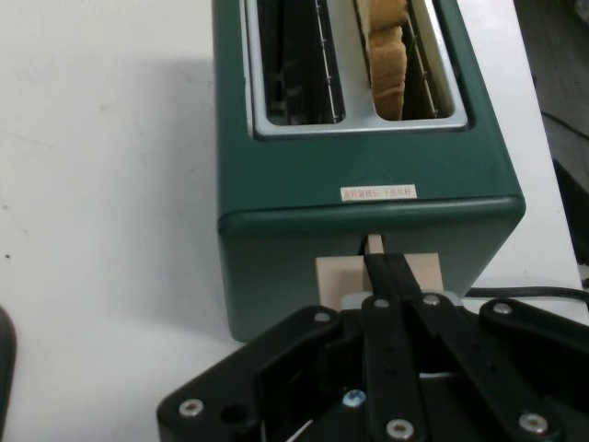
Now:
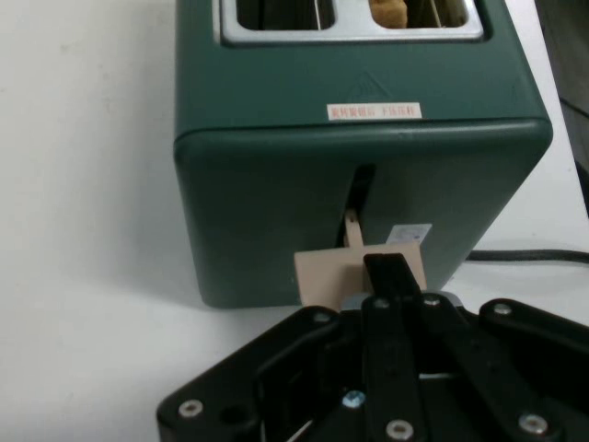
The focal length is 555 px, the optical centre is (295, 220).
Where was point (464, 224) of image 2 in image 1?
[457, 274]
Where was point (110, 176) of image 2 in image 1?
[147, 224]
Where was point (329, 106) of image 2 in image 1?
[341, 189]
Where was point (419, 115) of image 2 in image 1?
[414, 195]
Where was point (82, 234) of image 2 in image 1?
[124, 277]
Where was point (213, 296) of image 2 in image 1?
[241, 334]
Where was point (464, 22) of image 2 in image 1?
[452, 113]
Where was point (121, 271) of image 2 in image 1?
[159, 309]
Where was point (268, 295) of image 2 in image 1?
hidden
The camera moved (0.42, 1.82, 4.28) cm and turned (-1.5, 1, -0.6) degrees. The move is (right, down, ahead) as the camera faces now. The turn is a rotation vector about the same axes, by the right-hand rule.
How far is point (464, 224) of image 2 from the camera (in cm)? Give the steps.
Match in image 1: (457, 274)
Lens distortion: small
With the camera's turn undone = (457, 274) rotated by (1.5, -1, 0.6) degrees = (446, 261)
Parallax in y = 261 - 224 = 37 px
Pixels from centre = 261 - 220 = 41 px
Depth = (focal length · move down - pixels from centre · move ahead) / parallax = (555 · 1.82 - 41 · 4.28) / 37 = (1010.1 - 175.48) / 37 = 834.62 / 37 = 22.6 cm
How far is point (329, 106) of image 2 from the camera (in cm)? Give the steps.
Match in image 1: (341, 189)
Lens distortion: small
With the camera's turn undone = (341, 189) rotated by (1.5, -1, 0.6) degrees = (332, 175)
Parallax in y = 175 - 106 = 69 px
Pixels from centre = 175 - 220 = -45 px
Depth = (focal length · move down - pixels from centre · move ahead) / parallax = (555 · 1.82 - (-45) · 4.28) / 69 = (1010.1 - (-192.6)) / 69 = 1202.7 / 69 = 17.4 cm
